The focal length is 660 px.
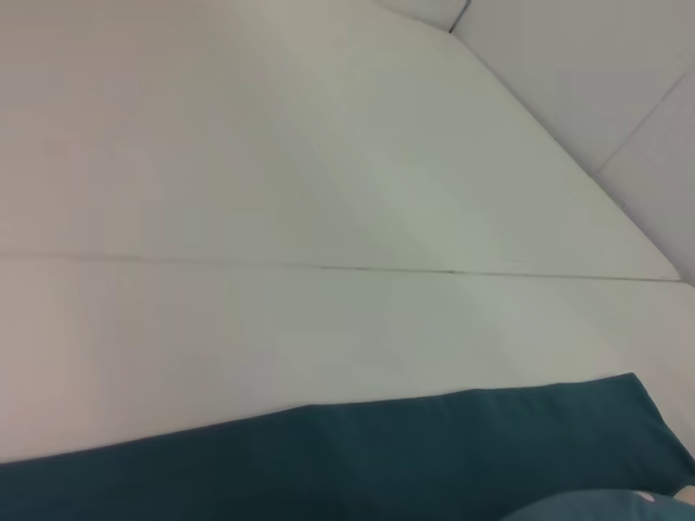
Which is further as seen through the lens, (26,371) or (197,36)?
(197,36)

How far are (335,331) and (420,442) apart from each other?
8.8 centimetres

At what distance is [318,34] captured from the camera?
827 millimetres

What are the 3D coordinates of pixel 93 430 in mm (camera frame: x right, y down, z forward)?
(-109, 74, 296)

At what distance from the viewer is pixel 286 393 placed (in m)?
0.367

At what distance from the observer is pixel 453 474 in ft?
1.265

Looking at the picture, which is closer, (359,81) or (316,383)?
(316,383)

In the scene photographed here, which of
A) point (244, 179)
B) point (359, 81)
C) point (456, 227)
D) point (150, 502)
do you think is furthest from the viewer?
point (359, 81)

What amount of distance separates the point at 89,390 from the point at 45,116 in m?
0.217

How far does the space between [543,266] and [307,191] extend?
0.892 ft

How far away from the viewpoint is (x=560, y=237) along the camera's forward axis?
2.462 feet

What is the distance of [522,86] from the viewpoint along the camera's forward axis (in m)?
1.079

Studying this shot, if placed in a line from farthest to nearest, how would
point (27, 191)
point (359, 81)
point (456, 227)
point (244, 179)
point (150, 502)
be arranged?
point (359, 81) → point (456, 227) → point (244, 179) → point (27, 191) → point (150, 502)

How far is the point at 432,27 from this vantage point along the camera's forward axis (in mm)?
1141

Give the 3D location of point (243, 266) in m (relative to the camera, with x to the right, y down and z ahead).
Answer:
(-0.063, 0.001, 0.429)

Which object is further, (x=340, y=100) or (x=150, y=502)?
(x=340, y=100)

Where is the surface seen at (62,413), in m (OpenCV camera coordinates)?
(-0.123, 0.066, 0.295)

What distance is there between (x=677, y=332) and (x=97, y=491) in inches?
25.17

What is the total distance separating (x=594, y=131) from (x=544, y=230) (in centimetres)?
32.5

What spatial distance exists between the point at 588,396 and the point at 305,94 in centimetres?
39.1

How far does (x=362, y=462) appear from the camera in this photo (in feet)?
1.171

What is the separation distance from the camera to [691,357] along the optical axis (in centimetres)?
69.0

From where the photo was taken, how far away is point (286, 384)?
0.372m
